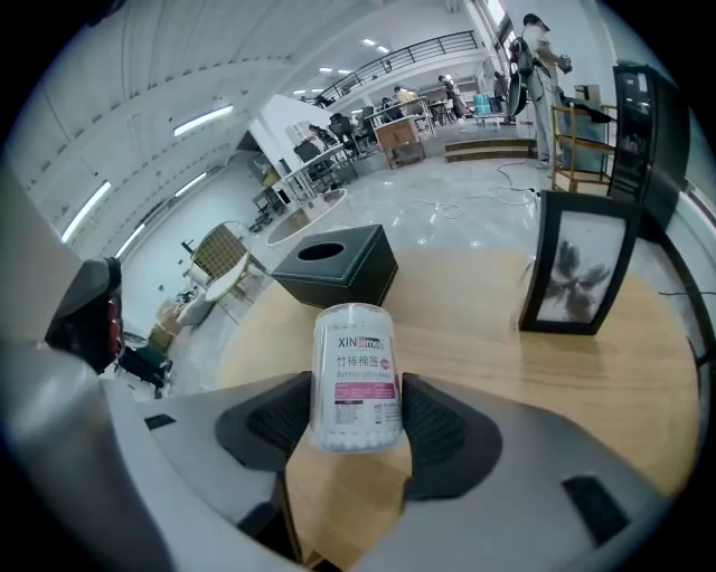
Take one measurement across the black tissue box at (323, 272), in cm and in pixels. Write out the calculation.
Actual span ≈ 22.4 cm
Edge pixels: (276, 279), (395, 262)
Span in the image = √((395 - 276)² + (279 - 262)²) = 120 px
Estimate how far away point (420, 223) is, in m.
1.20
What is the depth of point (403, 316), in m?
0.25
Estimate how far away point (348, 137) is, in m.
3.02
